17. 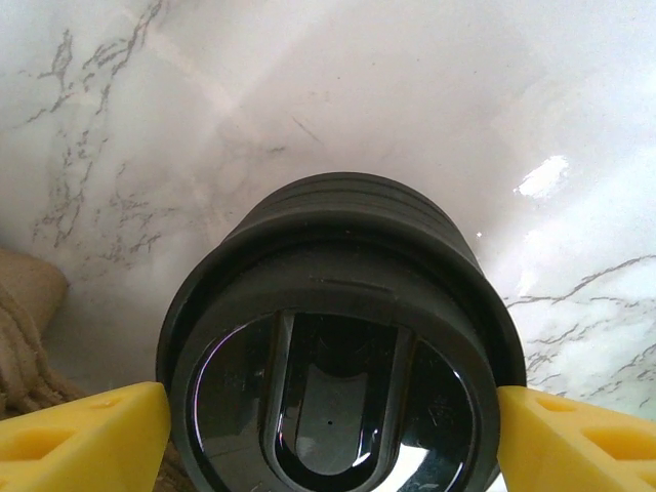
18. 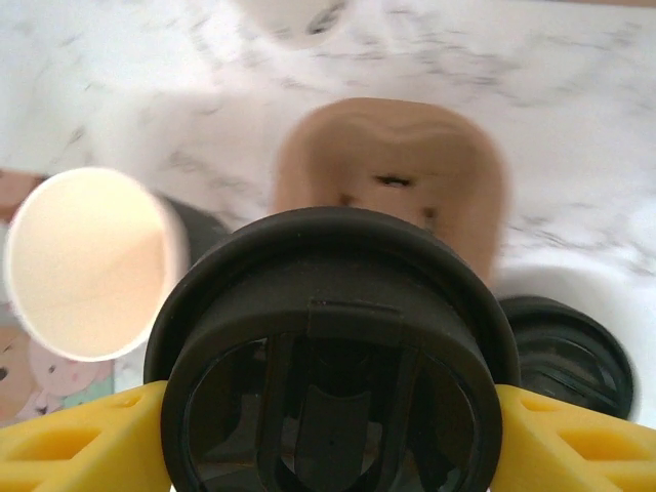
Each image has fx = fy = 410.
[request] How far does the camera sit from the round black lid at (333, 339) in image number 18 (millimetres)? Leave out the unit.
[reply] 74
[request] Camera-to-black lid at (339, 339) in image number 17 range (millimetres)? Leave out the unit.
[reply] 82
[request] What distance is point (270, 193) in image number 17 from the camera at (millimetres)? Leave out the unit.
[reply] 131
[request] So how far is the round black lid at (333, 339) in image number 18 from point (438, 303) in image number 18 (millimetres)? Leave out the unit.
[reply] 24
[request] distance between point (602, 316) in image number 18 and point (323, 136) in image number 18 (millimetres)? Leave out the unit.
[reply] 201
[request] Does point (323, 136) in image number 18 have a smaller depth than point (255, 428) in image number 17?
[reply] No.
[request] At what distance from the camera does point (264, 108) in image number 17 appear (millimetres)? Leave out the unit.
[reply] 122
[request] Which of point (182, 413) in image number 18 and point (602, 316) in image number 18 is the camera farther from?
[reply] point (602, 316) in image number 18
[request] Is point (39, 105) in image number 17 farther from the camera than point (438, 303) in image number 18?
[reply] Yes.
